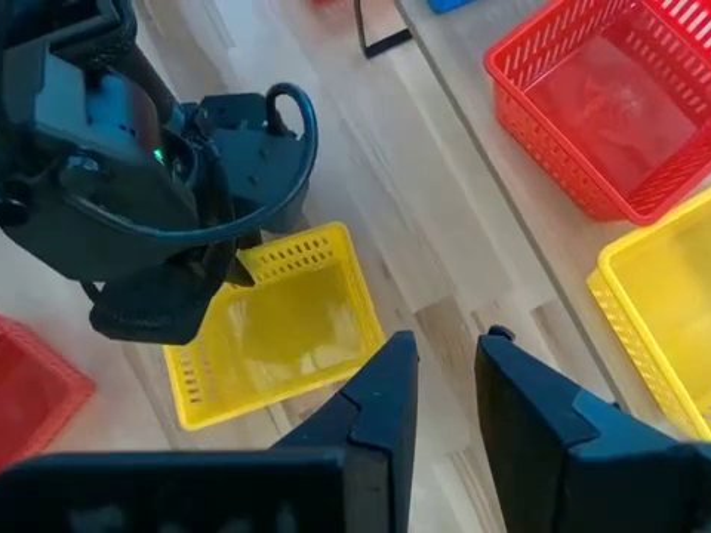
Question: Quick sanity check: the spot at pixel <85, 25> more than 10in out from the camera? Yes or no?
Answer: no

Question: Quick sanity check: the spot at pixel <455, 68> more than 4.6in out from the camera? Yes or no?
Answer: yes

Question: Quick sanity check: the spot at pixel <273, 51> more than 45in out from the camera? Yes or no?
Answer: no

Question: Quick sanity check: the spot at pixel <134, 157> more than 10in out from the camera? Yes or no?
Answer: no

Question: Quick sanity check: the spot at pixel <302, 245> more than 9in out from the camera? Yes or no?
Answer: yes

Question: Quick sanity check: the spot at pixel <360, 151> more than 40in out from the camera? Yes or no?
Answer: no

